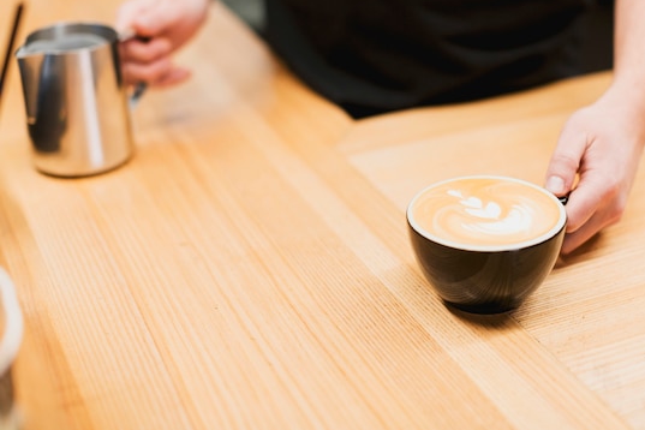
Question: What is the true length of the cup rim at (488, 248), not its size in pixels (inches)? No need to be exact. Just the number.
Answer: 4

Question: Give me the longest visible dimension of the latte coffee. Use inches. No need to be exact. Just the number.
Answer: 4

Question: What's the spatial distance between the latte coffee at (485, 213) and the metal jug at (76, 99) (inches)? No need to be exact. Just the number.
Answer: 14

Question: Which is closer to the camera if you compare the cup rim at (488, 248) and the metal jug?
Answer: cup rim

